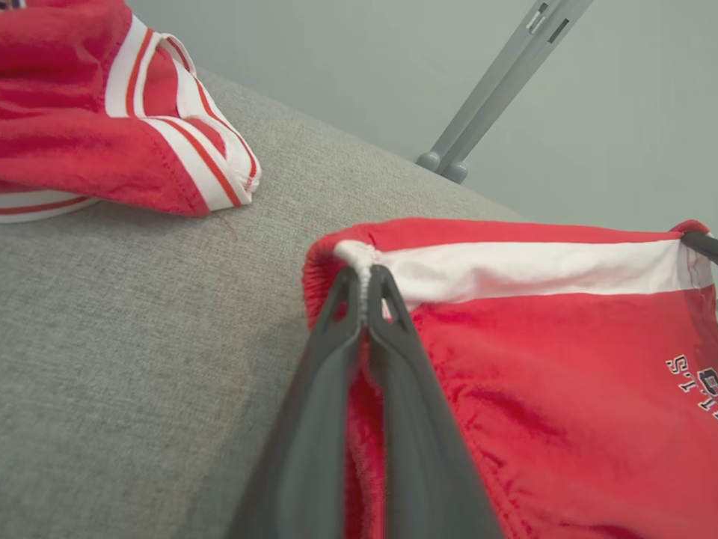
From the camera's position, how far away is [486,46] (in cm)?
48.2

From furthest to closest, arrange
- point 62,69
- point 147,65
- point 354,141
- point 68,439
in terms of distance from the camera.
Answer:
point 354,141 → point 147,65 → point 62,69 → point 68,439

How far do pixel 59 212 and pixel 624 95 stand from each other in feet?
2.353

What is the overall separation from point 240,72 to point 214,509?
51.9 cm

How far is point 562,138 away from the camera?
59.7 cm

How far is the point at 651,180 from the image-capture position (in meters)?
0.671

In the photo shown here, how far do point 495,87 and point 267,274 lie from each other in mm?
520

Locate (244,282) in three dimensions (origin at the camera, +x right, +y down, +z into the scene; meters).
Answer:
(-0.045, 0.005, 0.145)

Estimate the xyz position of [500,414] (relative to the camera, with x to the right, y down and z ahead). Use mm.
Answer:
(56, 57, 144)

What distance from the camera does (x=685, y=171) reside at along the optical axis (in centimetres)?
66.0

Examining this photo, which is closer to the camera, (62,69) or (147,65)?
(62,69)

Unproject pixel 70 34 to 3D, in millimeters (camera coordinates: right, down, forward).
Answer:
(-97, -79, 113)

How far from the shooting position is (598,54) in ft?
1.652

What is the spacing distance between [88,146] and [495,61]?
1.771ft

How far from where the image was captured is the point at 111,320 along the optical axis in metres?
0.112

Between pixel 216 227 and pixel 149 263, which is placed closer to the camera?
pixel 149 263

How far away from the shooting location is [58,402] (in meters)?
0.095

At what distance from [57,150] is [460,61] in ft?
1.705

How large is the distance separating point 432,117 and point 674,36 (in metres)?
0.356

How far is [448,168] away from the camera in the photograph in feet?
2.033

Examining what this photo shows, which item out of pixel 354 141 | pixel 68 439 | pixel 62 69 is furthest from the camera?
pixel 354 141

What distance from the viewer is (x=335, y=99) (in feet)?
1.712
